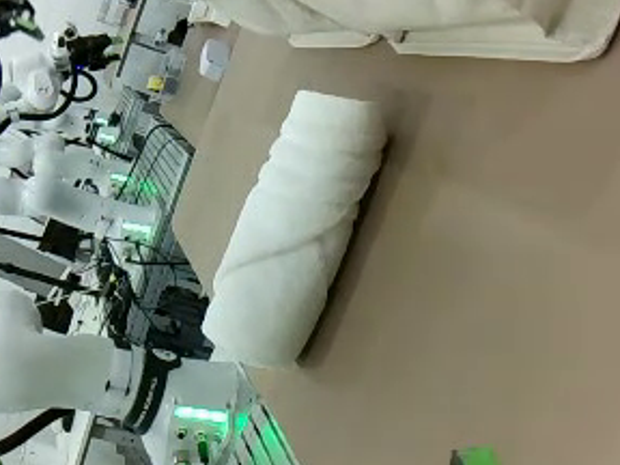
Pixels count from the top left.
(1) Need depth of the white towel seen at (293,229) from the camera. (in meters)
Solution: It's about 0.563m away.
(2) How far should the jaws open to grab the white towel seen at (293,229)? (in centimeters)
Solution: Looks like 8.3cm.
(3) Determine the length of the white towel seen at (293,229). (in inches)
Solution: Approximately 8.3in.
